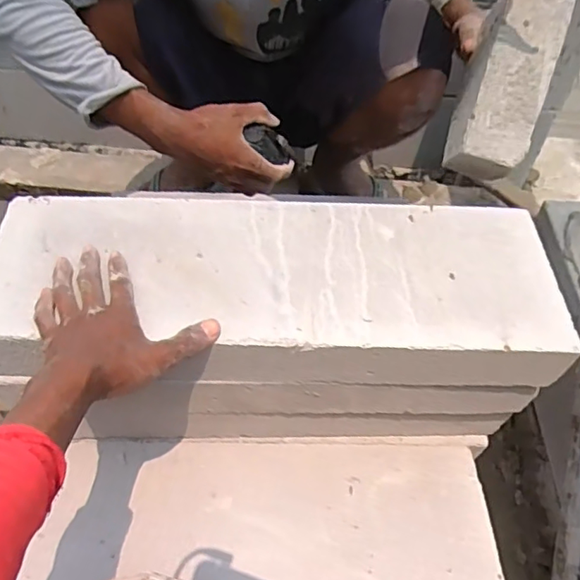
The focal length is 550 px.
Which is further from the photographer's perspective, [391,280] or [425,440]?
[425,440]

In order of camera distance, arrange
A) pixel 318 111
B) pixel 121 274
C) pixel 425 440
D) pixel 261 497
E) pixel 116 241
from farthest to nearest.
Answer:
pixel 318 111 > pixel 425 440 > pixel 261 497 > pixel 116 241 > pixel 121 274

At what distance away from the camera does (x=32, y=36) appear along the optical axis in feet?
2.029

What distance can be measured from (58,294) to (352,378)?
0.308m

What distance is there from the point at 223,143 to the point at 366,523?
48.1 centimetres

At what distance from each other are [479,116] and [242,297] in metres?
0.352

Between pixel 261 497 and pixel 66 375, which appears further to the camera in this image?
pixel 261 497

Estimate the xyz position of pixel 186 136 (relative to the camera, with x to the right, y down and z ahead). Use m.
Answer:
(-0.121, -0.178, 0.645)

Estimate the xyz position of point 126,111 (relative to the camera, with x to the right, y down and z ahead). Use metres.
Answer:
(-0.192, -0.208, 0.645)

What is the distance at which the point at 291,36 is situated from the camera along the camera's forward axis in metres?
0.804

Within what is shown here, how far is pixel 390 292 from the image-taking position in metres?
0.574

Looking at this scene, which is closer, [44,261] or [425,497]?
[44,261]

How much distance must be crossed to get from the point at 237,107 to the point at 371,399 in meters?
0.377

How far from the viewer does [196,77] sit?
0.803 m

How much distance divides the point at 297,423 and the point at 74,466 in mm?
283

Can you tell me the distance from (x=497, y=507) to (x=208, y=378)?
69.9 centimetres

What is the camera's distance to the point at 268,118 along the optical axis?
0.681 metres

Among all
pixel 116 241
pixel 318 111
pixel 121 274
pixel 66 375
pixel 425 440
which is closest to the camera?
pixel 66 375

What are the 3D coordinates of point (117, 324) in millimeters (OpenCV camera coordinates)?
(-153, 31, 474)

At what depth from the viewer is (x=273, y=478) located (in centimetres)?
66.8

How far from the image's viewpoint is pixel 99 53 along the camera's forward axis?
629 mm

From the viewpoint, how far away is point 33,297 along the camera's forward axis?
1.748 feet

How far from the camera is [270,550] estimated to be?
0.616 metres
